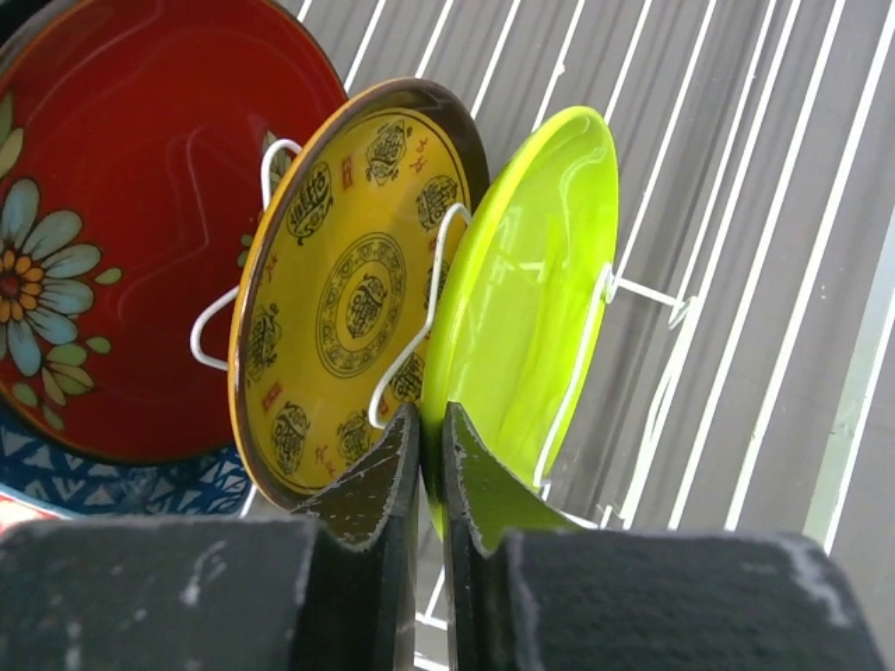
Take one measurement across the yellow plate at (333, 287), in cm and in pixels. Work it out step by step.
Physical span: about 12.9 cm
Opposite edges: (253, 478), (428, 81)
Apparent span = sqrt((428 - 253)^2 + (478 - 81)^2) = 434 px
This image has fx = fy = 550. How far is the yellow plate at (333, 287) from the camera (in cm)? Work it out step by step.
Distance from the camera = focal length * physical span / apparent span = 550 * 12.9 / 434 = 16.3 cm
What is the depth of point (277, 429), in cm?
16.8
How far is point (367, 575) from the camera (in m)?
0.044
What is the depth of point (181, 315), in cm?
18.3
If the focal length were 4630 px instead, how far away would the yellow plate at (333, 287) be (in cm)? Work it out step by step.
Distance from the camera = focal length * physical span / apparent span = 4630 * 12.9 / 434 = 137.6 cm
